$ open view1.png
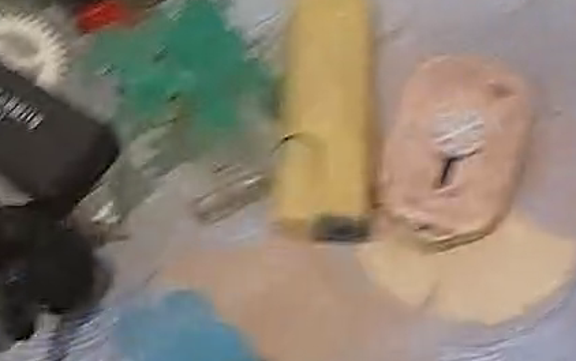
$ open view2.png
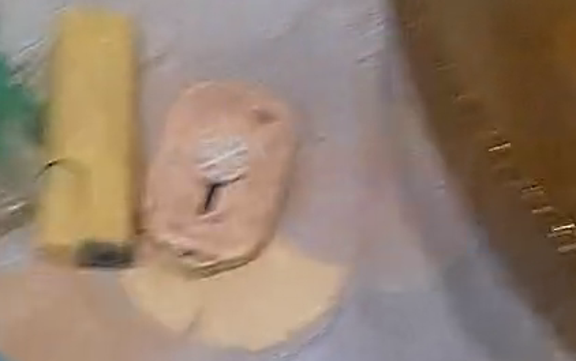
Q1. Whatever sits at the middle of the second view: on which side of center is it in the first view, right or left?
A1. right

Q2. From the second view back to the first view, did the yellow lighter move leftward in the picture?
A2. no

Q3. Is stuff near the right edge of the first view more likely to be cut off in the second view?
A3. no

